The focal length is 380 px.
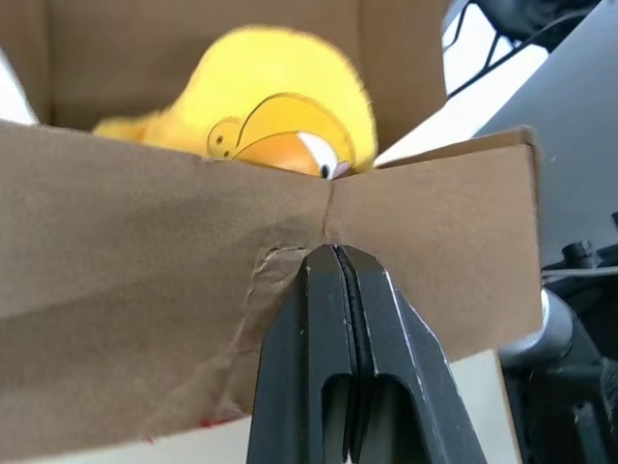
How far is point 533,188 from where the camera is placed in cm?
12.0

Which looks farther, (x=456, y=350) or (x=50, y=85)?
(x=50, y=85)

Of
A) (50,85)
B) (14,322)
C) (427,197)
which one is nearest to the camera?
(14,322)

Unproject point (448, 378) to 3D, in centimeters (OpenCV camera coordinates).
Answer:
(2.3, 2.3, 6.1)

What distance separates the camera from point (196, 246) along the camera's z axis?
0.298 feet

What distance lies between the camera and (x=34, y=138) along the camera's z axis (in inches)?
3.20

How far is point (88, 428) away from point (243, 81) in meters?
0.102

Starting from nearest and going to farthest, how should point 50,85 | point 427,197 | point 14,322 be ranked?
point 14,322
point 427,197
point 50,85

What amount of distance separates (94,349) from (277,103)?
0.084 m

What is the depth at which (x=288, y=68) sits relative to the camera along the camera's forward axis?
0.122 metres

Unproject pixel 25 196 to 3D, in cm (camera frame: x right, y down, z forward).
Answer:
(-6.0, -0.8, 8.0)

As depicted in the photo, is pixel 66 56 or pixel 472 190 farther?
pixel 66 56

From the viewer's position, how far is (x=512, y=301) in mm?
119

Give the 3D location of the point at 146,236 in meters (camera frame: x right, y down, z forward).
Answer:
(-0.037, 0.001, 0.087)

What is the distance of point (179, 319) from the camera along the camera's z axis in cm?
8.8

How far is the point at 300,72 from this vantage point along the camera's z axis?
0.122 metres

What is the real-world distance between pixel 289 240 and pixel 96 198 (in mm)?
47

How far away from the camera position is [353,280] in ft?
0.254

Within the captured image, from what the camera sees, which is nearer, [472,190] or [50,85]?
[472,190]

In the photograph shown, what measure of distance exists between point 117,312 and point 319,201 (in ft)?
0.189

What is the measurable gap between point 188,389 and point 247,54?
101 mm

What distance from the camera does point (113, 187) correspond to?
8.5 cm

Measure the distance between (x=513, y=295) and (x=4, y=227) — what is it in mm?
136
